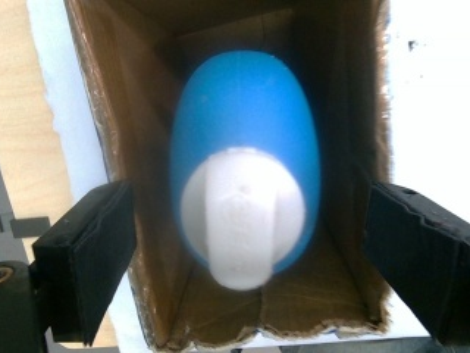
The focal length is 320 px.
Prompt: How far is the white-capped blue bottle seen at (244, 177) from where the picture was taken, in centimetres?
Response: 7.9 cm

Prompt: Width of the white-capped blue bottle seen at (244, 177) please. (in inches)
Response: 2.0 in

